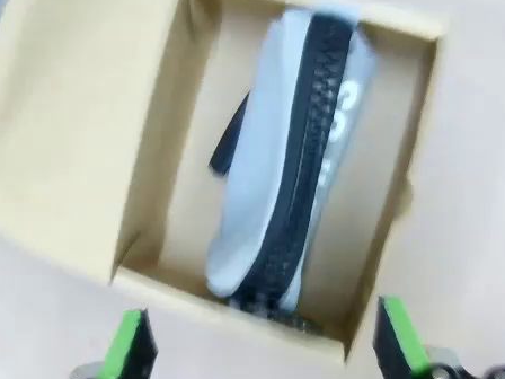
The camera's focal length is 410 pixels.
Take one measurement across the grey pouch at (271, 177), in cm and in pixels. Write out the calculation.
Real span: about 20.5 cm
Edge pixels: (231, 300), (326, 10)
Span in the image = sqrt((326 - 231)^2 + (300 - 10)^2) = 305 px
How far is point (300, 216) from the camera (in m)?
0.243
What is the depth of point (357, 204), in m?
0.333
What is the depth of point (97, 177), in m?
0.289
